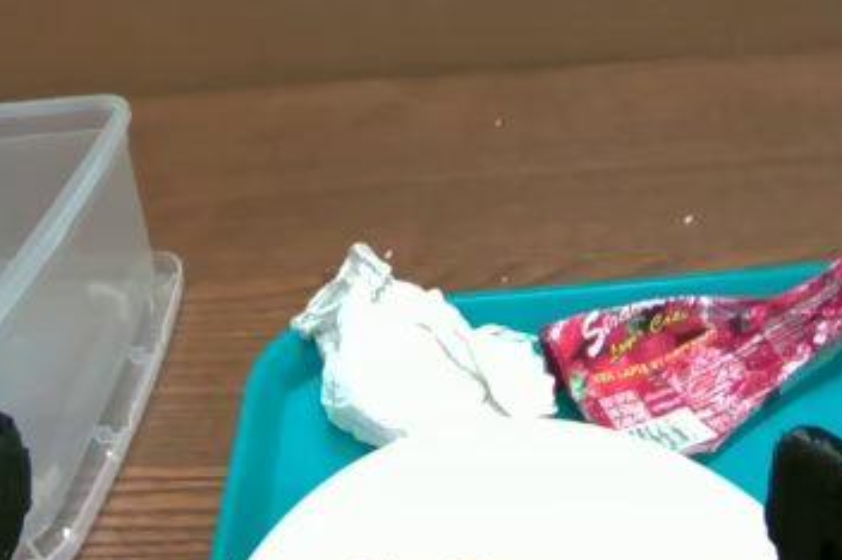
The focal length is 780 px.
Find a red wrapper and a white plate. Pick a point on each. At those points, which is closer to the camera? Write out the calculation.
Red wrapper: at (673, 367), depth ≈ 30.3 cm
White plate: at (551, 501), depth ≈ 25.7 cm
Compare the depths: 25.7 < 30.3
Closer to the camera: white plate
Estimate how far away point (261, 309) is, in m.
0.389
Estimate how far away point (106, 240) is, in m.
0.332
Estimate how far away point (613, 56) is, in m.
0.605
